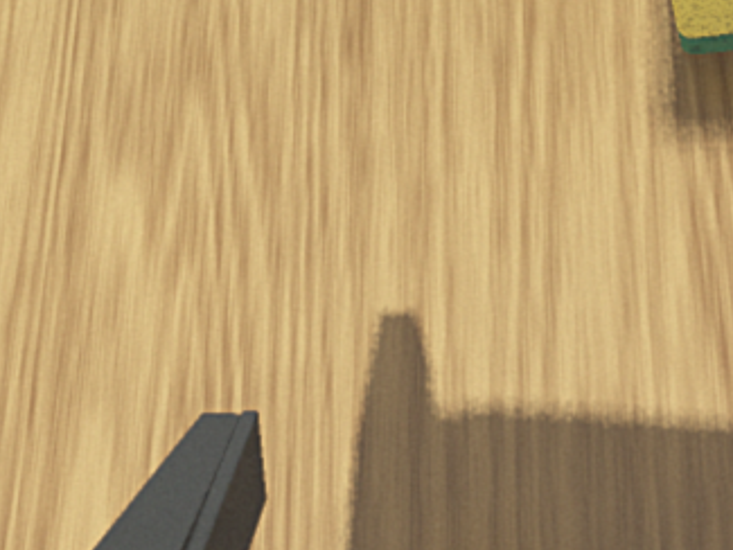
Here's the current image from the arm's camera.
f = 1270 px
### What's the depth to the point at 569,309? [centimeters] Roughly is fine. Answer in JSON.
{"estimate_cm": 24}

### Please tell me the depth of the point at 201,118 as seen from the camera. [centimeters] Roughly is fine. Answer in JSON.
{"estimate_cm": 28}

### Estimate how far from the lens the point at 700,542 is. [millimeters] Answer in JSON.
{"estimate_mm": 217}

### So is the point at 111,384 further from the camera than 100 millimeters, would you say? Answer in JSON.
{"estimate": true}

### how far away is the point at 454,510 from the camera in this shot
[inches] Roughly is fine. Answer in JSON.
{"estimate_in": 9}

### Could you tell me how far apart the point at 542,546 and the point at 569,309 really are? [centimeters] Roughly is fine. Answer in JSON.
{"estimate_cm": 4}

